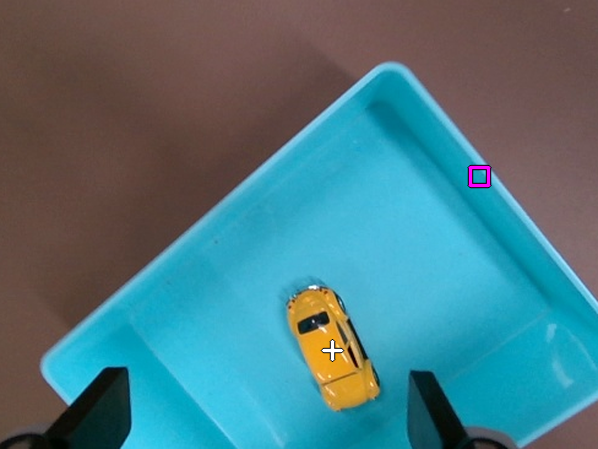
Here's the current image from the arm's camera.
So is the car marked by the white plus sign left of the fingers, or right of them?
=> Horizontally, the car marked by the white plus sign is offset from the gripper to the right.
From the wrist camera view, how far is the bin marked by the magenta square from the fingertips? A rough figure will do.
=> The bin marked by the magenta square sits 0.19 m from the gripper's fingertips.
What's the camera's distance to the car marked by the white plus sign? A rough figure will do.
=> The camera depth at the car marked by the white plus sign is 0.37 m.
